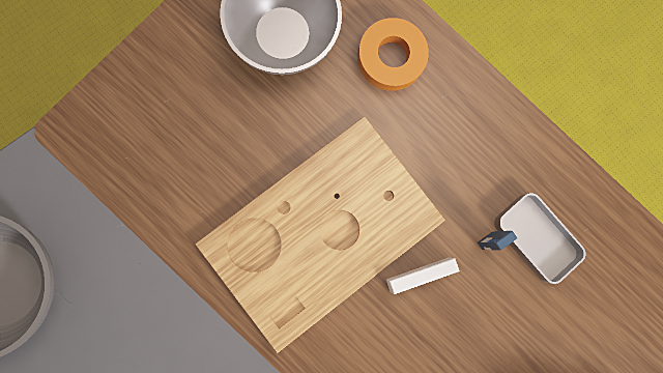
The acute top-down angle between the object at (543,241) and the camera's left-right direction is 49 degrees.
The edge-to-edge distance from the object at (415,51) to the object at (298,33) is 3 centimeters.
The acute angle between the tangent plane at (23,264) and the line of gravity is 90 degrees.
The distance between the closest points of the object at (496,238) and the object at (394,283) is 3 centimeters.
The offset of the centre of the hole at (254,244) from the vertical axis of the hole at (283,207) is 5 centimeters.
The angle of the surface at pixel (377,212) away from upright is 90 degrees.
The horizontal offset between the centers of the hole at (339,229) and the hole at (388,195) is 6 centimeters.
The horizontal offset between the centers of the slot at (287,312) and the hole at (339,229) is 9 centimeters.
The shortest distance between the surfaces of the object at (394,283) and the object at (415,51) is 17 centimeters.
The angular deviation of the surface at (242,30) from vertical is 36 degrees.
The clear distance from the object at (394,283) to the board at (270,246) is 1 centimeter.
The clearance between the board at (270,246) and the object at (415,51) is 3 centimeters.
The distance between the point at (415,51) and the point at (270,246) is 24 centimeters.
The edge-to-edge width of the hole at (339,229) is 4 centimeters.
